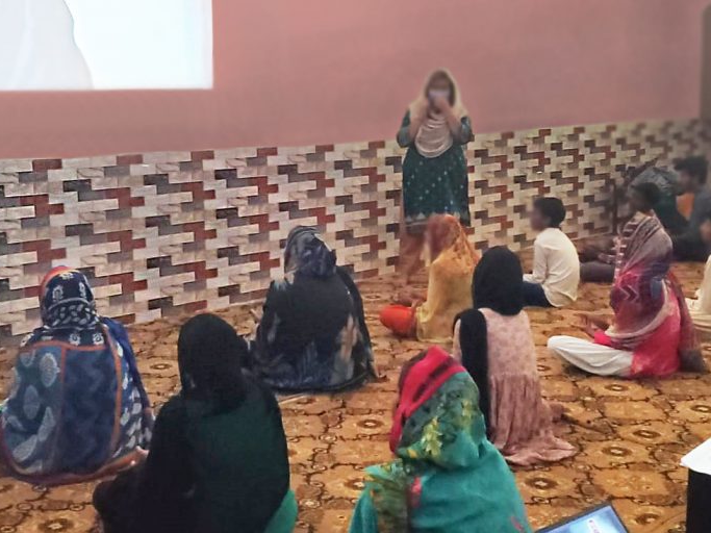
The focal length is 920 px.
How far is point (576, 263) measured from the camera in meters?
5.68

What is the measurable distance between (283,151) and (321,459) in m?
2.92

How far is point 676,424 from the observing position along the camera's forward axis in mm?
3825

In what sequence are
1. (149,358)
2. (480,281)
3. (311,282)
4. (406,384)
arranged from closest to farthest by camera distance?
(406,384) < (480,281) < (311,282) < (149,358)

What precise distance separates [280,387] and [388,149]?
2.84 meters

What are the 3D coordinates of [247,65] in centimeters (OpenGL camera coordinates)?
(-68, 126, -577)

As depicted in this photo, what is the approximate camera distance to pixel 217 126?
5662 mm

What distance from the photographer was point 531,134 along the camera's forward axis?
7545 mm

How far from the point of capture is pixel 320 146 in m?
6.17

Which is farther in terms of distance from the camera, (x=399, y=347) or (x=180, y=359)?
(x=399, y=347)

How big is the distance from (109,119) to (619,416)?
318cm

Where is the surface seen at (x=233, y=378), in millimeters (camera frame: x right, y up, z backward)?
(-314, -288, -2369)

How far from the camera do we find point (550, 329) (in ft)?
17.2

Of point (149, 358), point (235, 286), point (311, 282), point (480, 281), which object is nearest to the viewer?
point (480, 281)

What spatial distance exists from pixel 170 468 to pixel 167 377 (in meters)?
2.12

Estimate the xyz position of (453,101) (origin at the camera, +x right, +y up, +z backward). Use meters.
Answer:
(0.67, 1.13, -6.32)

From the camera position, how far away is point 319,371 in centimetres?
414

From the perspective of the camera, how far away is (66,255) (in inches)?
201

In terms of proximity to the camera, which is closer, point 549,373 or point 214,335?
point 214,335

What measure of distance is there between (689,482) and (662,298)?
172 cm

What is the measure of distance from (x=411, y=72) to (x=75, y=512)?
4.44 meters

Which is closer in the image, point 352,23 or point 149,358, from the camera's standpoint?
point 149,358

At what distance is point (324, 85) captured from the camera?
6.19 meters
